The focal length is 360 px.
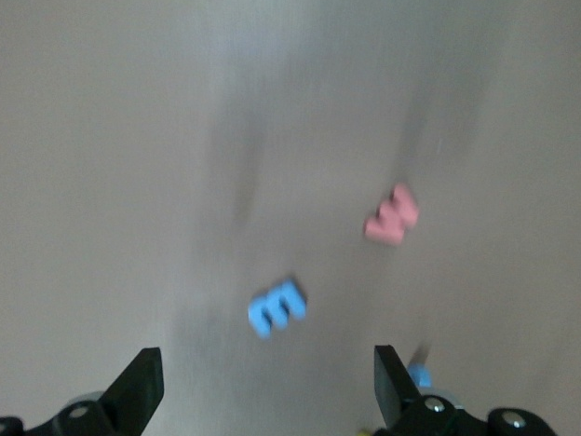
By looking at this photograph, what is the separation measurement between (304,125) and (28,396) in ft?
0.898

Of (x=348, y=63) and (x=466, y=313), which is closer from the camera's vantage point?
(x=348, y=63)

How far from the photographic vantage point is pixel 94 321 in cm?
24.7

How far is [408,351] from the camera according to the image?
0.257 metres

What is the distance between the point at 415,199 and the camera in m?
0.235

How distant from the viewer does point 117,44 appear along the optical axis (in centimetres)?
21.2

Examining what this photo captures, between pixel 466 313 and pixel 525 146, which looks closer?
pixel 525 146

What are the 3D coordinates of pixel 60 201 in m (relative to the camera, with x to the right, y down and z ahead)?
(-0.147, -0.010, 0.230)

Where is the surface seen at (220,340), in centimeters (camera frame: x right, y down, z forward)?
(-4.9, 8.6, 25.2)

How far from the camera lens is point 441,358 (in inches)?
10.17

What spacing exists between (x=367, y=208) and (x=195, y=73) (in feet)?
0.444

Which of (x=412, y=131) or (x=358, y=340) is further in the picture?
(x=358, y=340)

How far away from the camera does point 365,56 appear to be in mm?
217

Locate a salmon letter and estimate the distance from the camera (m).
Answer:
(393, 215), 0.229 m

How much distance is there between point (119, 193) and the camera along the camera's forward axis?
230 mm

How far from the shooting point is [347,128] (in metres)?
0.225

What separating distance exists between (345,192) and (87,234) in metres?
0.171

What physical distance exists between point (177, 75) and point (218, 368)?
0.198 m
